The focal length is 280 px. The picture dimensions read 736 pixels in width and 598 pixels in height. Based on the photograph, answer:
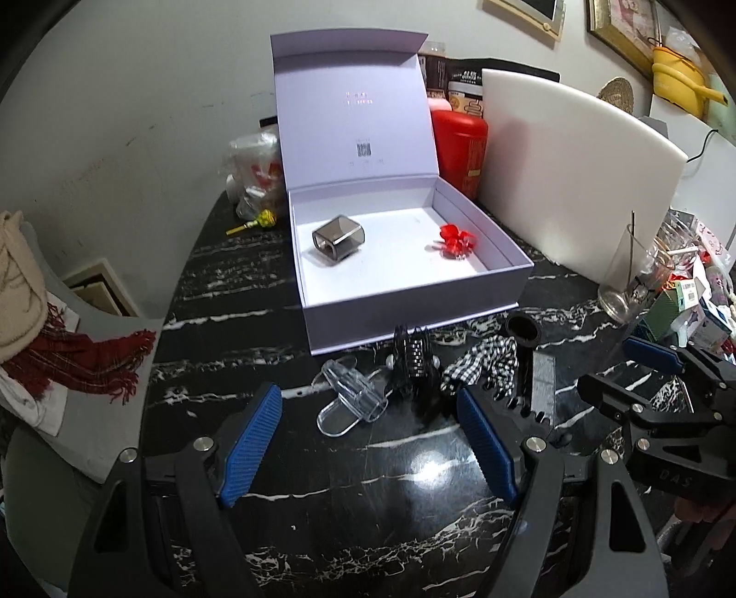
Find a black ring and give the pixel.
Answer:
(521, 326)

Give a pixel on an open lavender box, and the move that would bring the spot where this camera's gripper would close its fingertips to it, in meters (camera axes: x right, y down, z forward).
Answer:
[415, 312], offset (0.042, -0.034, 0.113)

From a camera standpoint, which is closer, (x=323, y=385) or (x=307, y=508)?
(x=307, y=508)

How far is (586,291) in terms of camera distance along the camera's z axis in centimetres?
30.3

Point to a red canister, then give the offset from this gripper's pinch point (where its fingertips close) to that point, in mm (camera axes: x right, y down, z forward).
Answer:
[460,148], offset (141, -278, 225)

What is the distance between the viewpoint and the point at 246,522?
14.6cm

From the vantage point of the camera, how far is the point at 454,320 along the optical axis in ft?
0.882

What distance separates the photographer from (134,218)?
505 millimetres

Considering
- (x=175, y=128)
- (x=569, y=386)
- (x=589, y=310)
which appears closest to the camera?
(x=569, y=386)

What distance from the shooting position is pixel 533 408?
0.606 feet

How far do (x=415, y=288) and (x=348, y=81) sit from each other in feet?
1.088

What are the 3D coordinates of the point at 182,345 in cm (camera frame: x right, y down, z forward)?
(-19.4, 3.6, 25.0)

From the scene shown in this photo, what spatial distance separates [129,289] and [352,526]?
2.954 ft

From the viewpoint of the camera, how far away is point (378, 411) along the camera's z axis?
20.9 centimetres

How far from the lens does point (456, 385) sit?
0.171 meters

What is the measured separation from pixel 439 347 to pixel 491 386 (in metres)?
0.062

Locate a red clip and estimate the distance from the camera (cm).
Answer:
(456, 242), 32.4 cm

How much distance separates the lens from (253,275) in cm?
32.0

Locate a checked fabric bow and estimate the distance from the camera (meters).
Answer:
(482,363), 0.190 meters

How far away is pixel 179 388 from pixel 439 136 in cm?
46.4

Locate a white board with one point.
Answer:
(574,184)

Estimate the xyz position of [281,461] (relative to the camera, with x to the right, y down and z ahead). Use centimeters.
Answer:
(-6.3, 11.1, 18.1)

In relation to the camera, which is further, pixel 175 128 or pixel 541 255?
pixel 175 128
